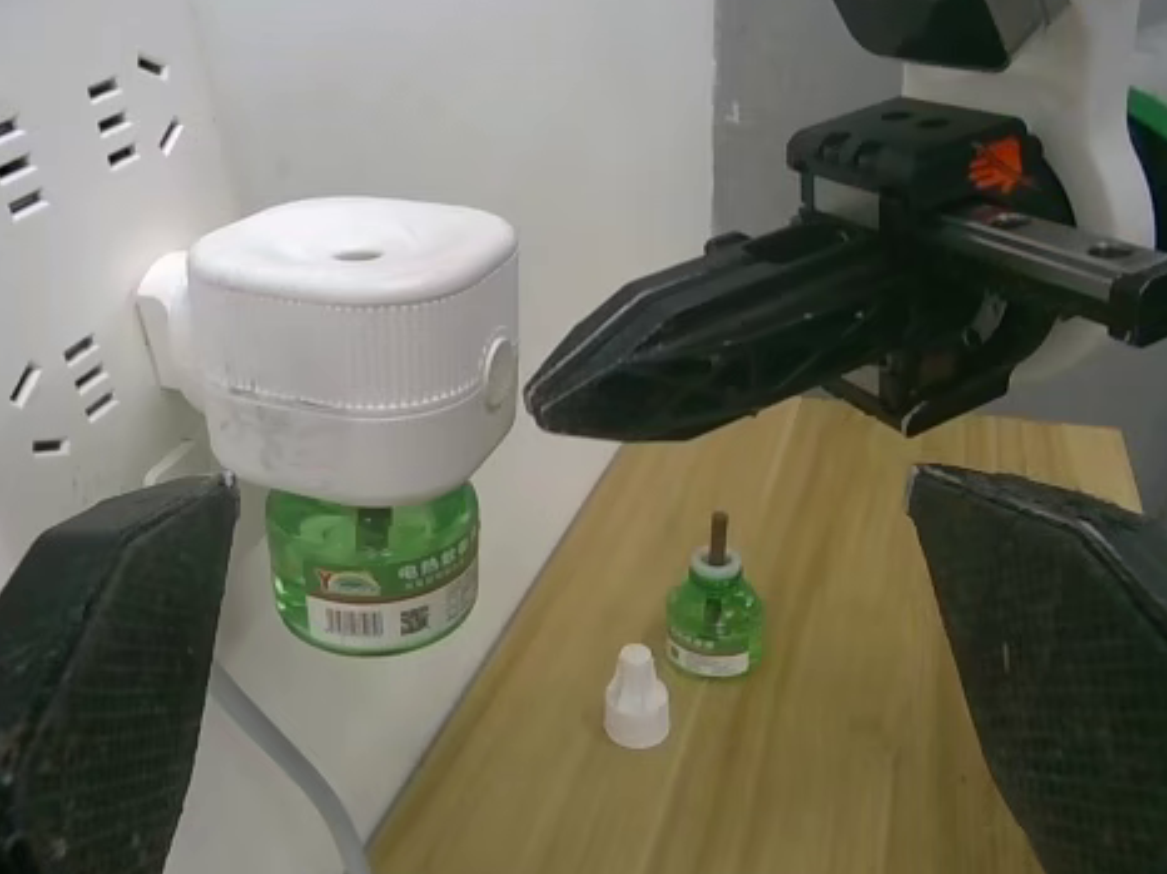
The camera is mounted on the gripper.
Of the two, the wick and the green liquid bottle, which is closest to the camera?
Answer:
The green liquid bottle.
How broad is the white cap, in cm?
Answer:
2.4 centimeters.
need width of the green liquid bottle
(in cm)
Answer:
3.8 centimeters.
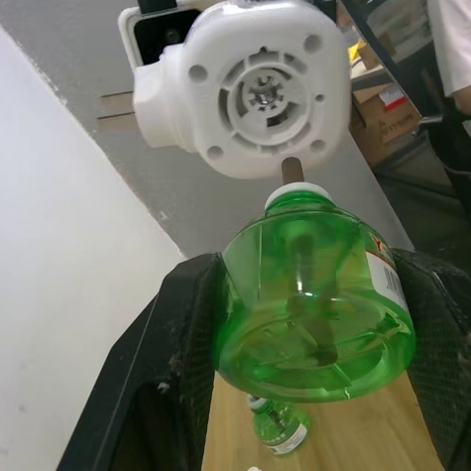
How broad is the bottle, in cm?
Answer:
3.6 centimeters.
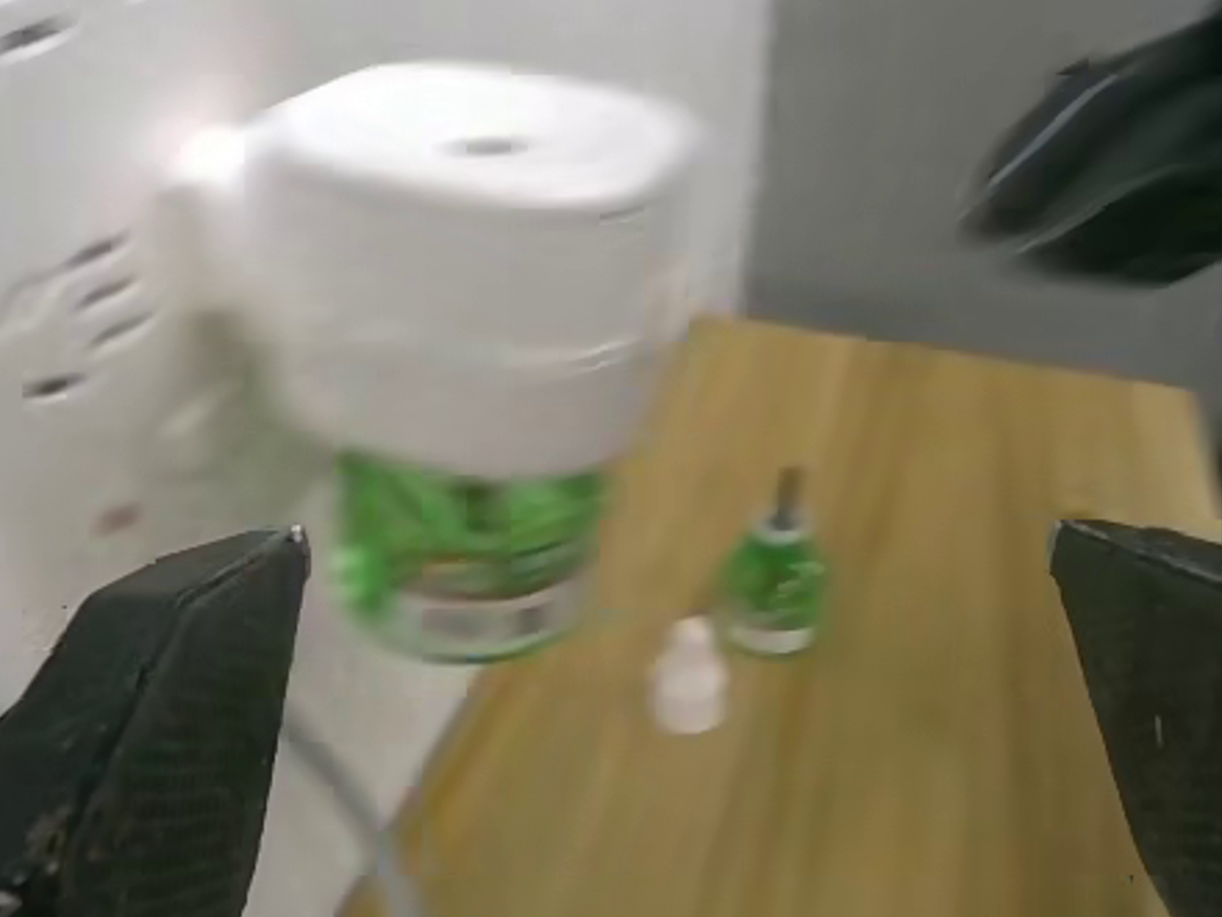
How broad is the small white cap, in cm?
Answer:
2.8 centimeters.
